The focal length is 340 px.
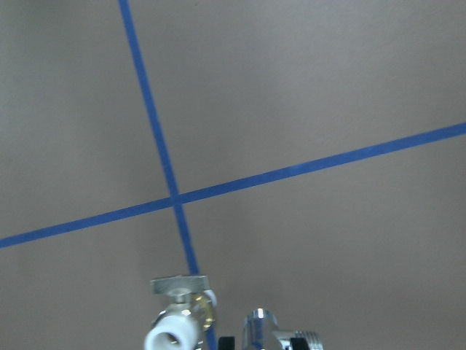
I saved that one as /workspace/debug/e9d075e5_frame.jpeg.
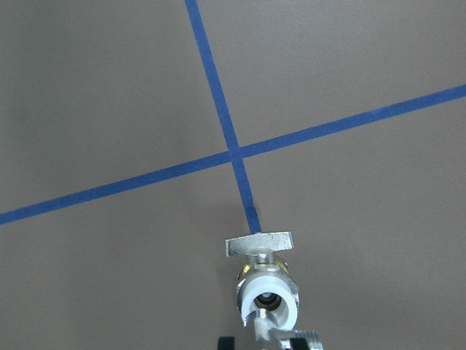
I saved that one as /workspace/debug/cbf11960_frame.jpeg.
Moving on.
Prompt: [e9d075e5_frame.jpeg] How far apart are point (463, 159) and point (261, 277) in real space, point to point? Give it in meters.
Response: around 0.212 m

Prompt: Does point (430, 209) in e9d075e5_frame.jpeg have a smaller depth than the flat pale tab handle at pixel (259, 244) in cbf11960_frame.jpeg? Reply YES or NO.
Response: NO

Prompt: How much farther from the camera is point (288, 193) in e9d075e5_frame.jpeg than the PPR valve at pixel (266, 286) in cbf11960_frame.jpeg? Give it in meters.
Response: 0.122 m

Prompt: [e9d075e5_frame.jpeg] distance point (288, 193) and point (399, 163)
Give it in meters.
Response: around 0.104 m

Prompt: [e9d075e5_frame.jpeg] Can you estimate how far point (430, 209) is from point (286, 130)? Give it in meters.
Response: around 0.147 m

